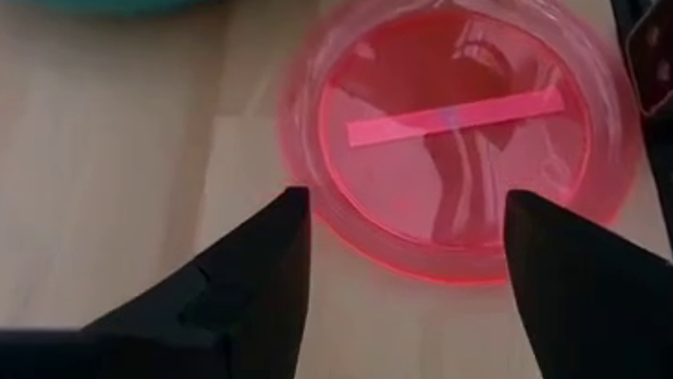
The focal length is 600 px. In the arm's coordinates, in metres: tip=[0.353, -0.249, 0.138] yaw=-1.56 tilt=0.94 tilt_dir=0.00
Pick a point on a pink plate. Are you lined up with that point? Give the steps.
Pink plate: pixel (455, 122)
Where the gripper would land if lowered vertically: (385, 372)
Offset right in the picture ≈ 0.033 m
Offset up in the picture ≈ 0.106 m
Picture right, in the arm's axes = (cos(yaw), sin(yaw)) = (cos(-1.56), sin(-1.56)) = (0.011, -1.000)
Picture up, in the arm's axes = (-sin(yaw), cos(yaw)) = (1.000, 0.011)
Move = offset right · picture right + offset up · picture up = 0.033 · (0.011, -1.000) + 0.106 · (1.000, 0.011) = (0.106, -0.032) m
Goal = tip + move = (0.353, -0.249) + (0.106, -0.032) = (0.459, -0.281) m
Length of the move = √(0.106² + (-0.032)²) = 0.111 m
Lined up (within 0.02 m)? 0.111 ≥ 0.02, so no
